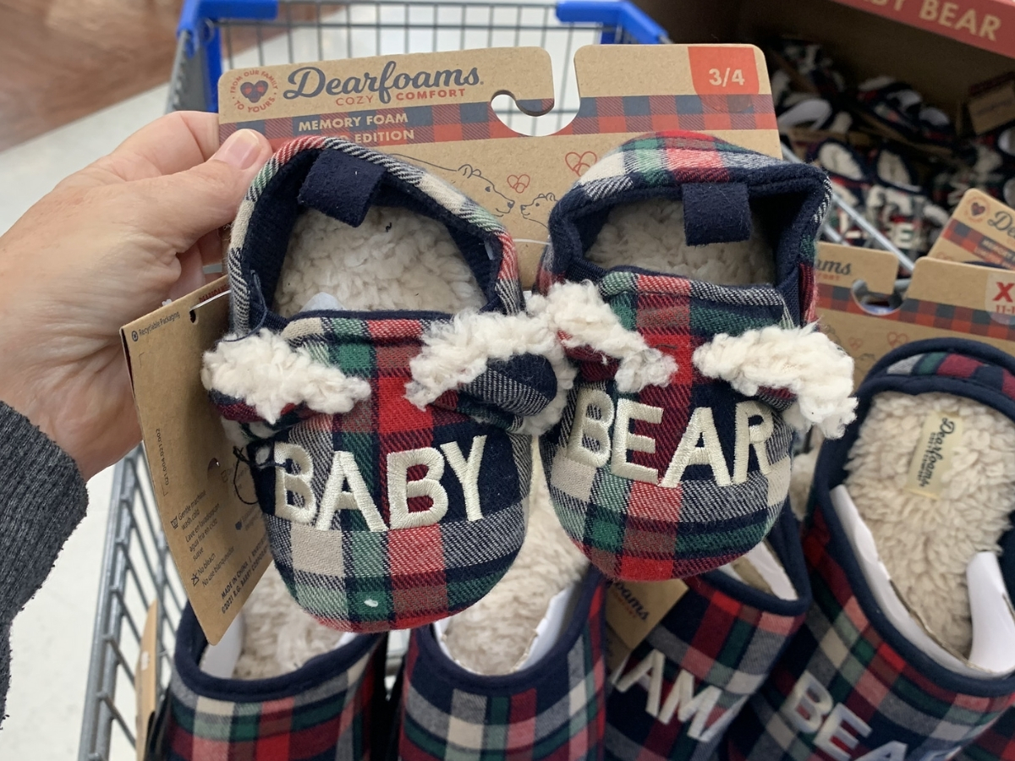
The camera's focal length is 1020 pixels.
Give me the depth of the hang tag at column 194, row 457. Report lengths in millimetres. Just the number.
270
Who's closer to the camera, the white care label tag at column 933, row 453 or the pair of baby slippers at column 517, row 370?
pair of baby slippers
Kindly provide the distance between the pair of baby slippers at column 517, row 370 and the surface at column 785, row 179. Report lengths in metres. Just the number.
0.08
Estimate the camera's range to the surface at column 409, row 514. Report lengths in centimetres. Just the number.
25
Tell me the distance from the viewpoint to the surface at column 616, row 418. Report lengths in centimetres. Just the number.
25
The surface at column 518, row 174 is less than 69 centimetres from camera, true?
yes
